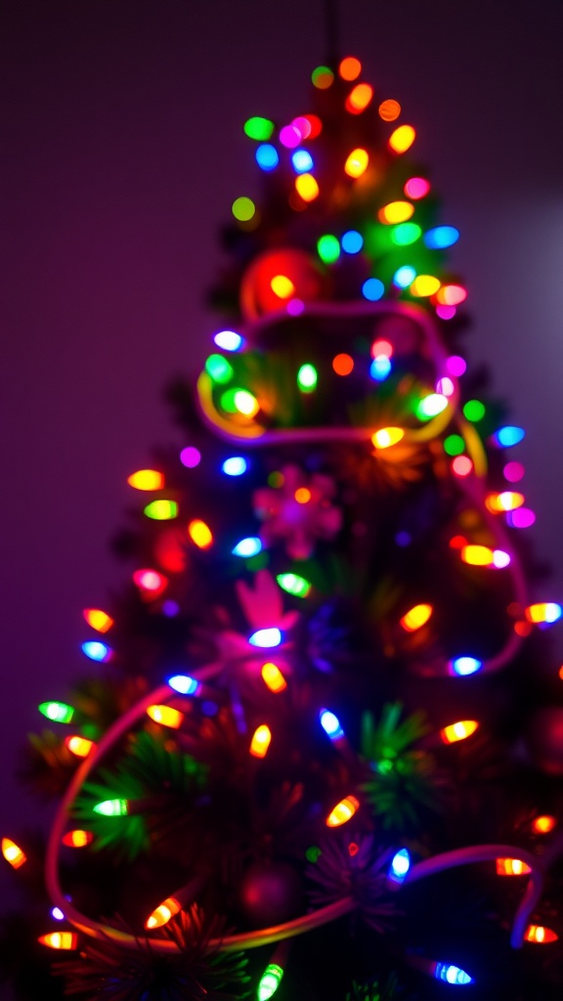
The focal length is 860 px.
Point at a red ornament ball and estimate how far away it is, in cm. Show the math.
Position in the image: (281, 282)
Edges: (240, 296), (320, 268)
Span in pixels = √((320 − 240)² + (296 − 268)²) = 85 px
Physical span ≈ 8.5 cm
Distance = focal length × physical span ÷ span in pixels = 860 × 8.5 ÷ 85 = 86.0 cm
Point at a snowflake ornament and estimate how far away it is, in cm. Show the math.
Position in the image: (297, 511)
Edges: (285, 550), (315, 472)
Span in pixels = √((315 − 285)² + (550 − 472)²) = 84 px
Physical span ≈ 8.0 cm
Distance = focal length × physical span ÷ span in pixels = 860 × 8.0 ÷ 84 = 81.9 cm
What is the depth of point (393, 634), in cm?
76.2
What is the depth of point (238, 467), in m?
0.842
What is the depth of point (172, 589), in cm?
83.2
